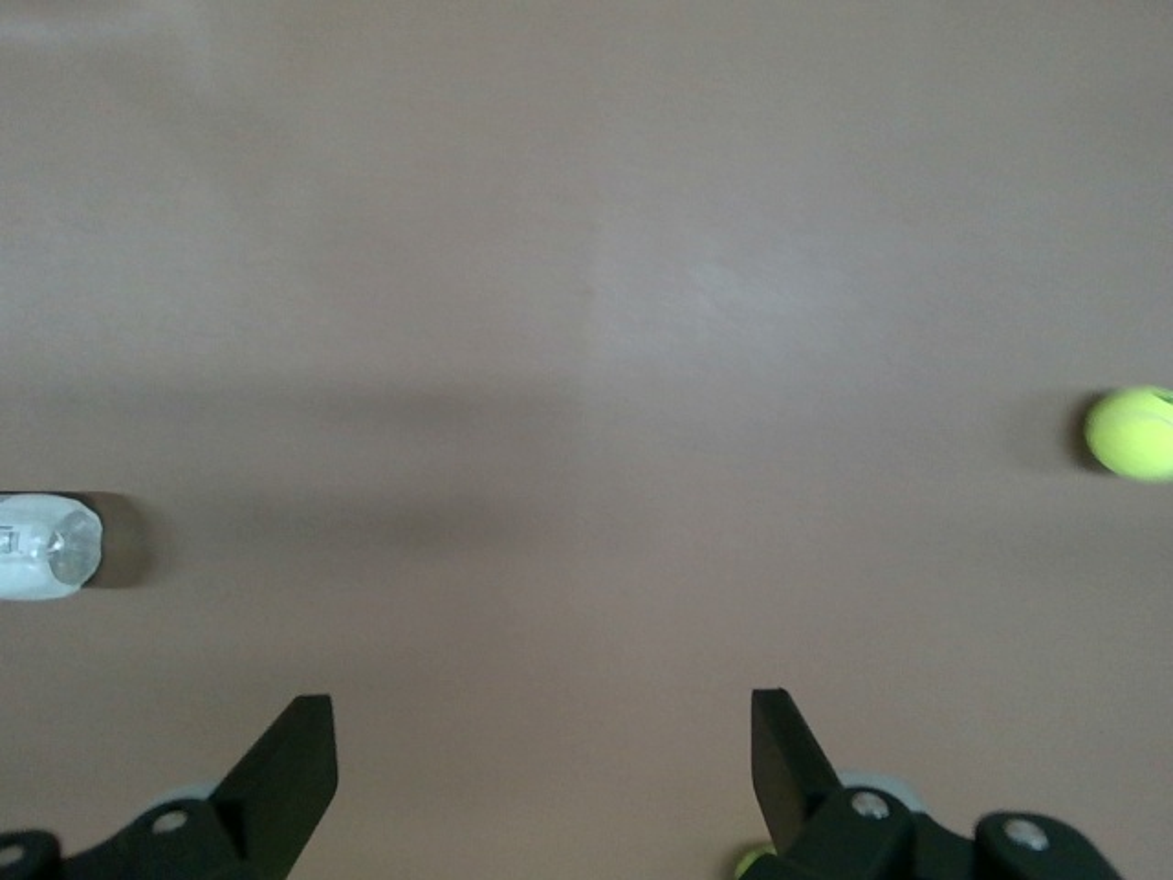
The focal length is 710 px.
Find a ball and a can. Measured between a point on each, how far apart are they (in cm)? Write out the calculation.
Ball: at (1131, 435), depth ≈ 49.9 cm
Can: at (46, 547), depth ≈ 47.4 cm
Offset across the image ≈ 75.5 cm
Depth offset = 49.9 - 47.4 = 2.5 cm
Total distance = sqrt(offset across the image^2 + depth offset^2) = sqrt(75.5^2 + 2.5^2) = 75.5 cm
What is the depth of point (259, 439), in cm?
53.4
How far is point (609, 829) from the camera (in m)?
0.59
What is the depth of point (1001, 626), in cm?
56.6
